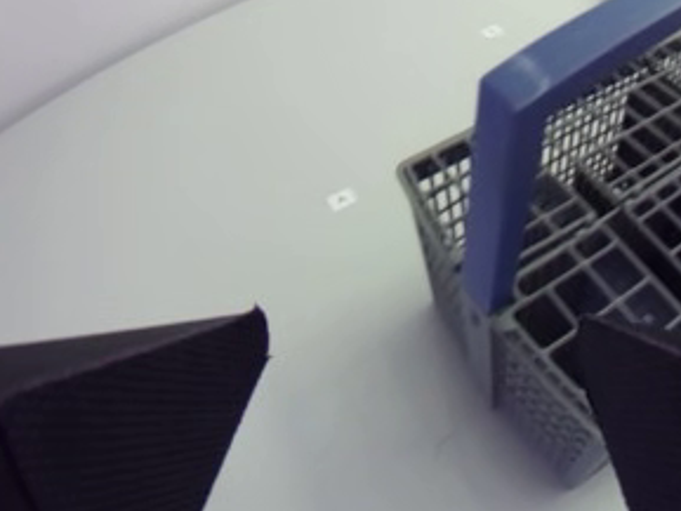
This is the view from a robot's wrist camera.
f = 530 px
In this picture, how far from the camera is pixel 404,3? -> 20.6 inches
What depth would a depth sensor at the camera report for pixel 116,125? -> 20.2 inches
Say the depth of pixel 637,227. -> 7.2 inches
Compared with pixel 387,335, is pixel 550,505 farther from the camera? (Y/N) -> N
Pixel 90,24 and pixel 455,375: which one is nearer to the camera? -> Pixel 455,375
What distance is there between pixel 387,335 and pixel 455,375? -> 1.9 inches
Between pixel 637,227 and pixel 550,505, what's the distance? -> 6.0 inches
